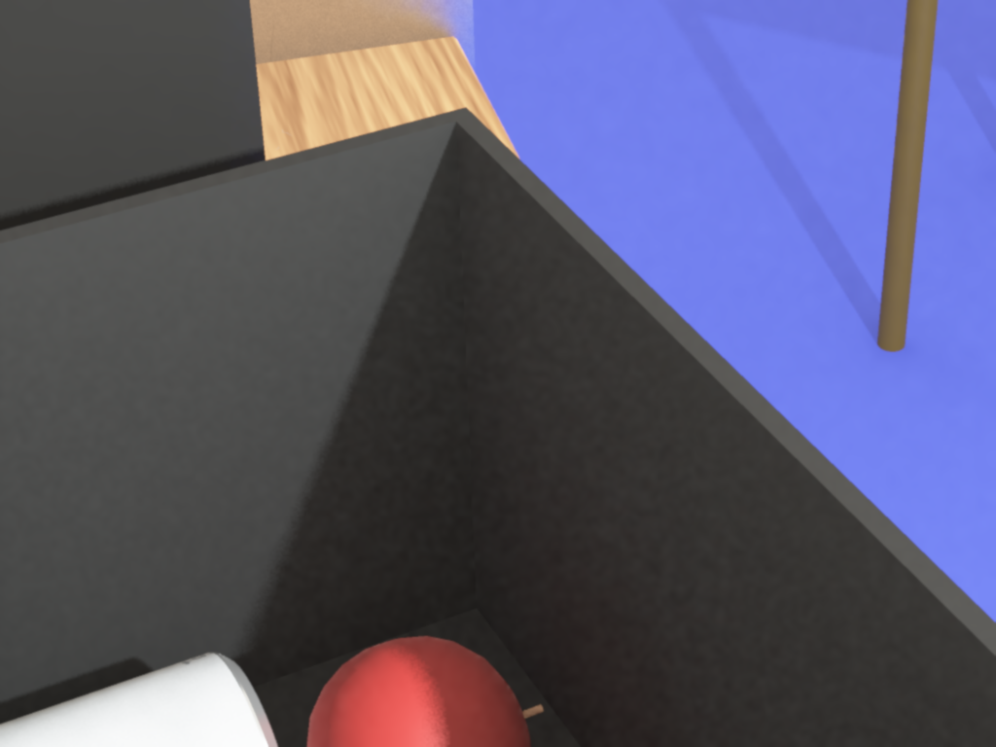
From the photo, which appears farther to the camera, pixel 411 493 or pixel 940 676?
pixel 411 493

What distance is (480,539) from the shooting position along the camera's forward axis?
0.86 meters

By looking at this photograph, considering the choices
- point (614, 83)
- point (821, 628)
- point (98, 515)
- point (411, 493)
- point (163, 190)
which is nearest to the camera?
point (821, 628)

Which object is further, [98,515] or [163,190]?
[98,515]

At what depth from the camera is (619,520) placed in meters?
0.73

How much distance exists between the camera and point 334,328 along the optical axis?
780mm

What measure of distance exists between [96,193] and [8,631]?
16.6 centimetres

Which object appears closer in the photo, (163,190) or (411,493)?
(163,190)

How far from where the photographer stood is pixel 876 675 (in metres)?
0.60

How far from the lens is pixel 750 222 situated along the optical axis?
2468 millimetres

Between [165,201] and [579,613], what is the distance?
20.2cm

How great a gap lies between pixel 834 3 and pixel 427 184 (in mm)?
2209

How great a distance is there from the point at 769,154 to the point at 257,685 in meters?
1.82

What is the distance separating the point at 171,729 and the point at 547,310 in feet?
0.60

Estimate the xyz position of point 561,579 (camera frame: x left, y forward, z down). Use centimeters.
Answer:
(-2.2, 79.1, 7.2)

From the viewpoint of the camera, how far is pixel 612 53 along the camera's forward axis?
279.6cm

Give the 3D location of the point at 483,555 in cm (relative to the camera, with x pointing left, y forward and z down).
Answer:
(0.5, 85.9, 6.9)

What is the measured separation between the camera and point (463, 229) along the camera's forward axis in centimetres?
78.1

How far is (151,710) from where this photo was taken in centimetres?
73.8

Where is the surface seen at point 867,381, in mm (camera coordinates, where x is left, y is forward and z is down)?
(-363, 2224, 8)

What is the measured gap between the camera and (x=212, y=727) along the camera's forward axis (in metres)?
0.73

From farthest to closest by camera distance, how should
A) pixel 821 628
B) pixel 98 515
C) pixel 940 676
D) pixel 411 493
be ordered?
pixel 411 493 → pixel 98 515 → pixel 821 628 → pixel 940 676

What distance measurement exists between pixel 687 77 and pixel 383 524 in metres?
1.96
